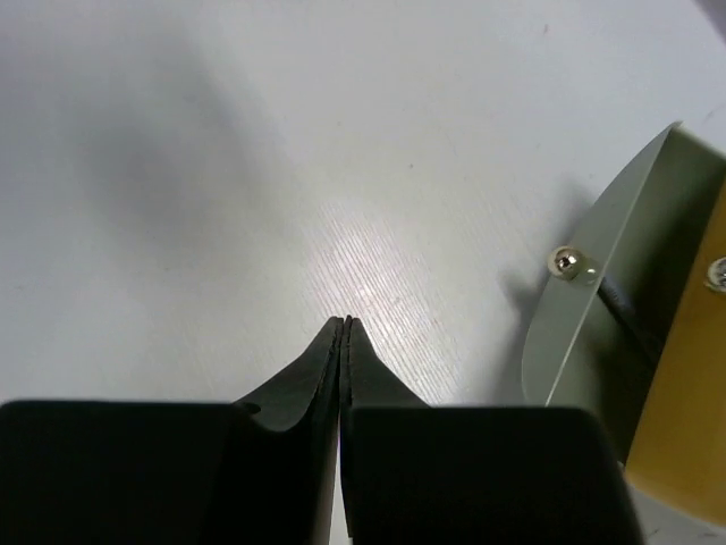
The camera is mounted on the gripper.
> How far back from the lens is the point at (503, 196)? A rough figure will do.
~37 cm
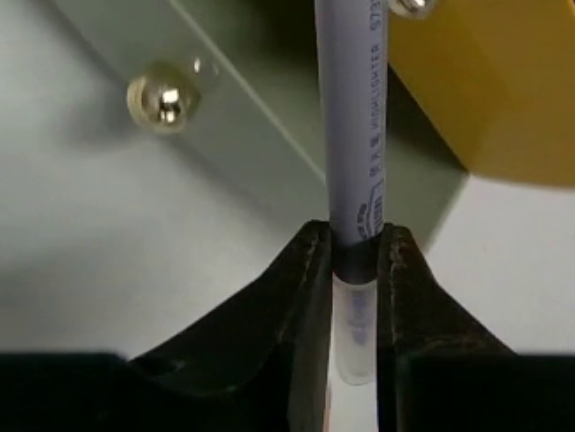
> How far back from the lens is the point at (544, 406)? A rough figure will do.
~3 cm
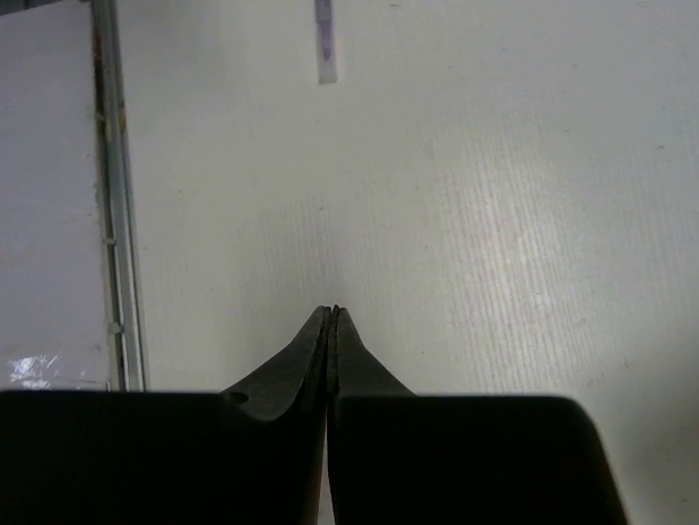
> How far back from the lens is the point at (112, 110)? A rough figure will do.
~33 cm
